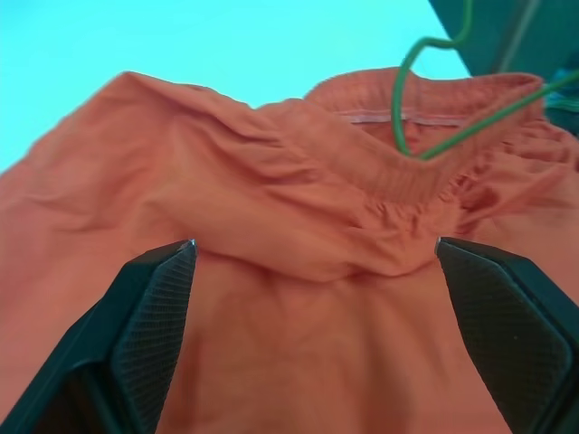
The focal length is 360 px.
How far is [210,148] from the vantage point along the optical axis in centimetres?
18.1

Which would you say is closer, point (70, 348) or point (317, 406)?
point (70, 348)

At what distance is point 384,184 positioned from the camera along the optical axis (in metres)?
0.170

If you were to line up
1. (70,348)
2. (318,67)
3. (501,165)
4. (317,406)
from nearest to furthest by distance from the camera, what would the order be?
(70,348)
(317,406)
(501,165)
(318,67)

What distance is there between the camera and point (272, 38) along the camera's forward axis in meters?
0.356

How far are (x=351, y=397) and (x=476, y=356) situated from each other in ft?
0.226

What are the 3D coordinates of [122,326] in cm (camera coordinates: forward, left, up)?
(6.1, 2.9, -1.9)

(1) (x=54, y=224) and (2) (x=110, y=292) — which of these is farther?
(1) (x=54, y=224)

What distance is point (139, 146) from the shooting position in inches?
7.83

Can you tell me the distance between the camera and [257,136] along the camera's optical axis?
17.9 centimetres

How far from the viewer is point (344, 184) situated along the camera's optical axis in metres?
0.172

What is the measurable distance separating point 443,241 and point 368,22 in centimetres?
33.3

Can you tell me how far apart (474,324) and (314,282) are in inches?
3.26

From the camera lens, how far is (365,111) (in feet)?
0.686

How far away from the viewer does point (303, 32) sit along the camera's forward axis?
0.360 m

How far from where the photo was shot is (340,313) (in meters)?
0.156

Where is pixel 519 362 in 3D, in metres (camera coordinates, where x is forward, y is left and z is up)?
(0.069, -0.045, -0.028)

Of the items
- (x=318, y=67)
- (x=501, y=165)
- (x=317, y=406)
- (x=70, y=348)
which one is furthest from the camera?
(x=318, y=67)

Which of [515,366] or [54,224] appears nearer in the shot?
[515,366]

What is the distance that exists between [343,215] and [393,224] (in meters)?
0.024

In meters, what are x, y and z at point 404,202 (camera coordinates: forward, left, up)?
(0.172, -0.055, 0.007)

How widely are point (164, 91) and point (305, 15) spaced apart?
252 mm

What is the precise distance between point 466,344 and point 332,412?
0.068 metres
